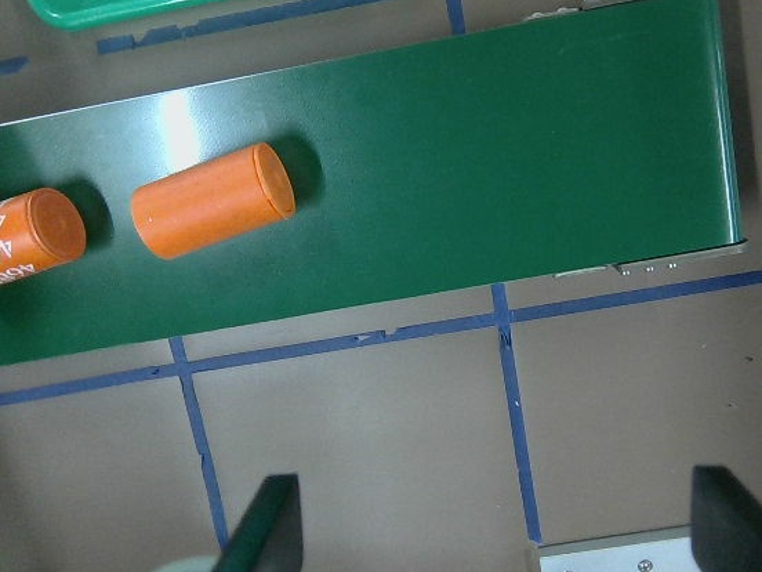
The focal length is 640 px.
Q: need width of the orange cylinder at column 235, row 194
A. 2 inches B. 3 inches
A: A
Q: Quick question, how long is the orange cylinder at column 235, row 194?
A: 4 inches.
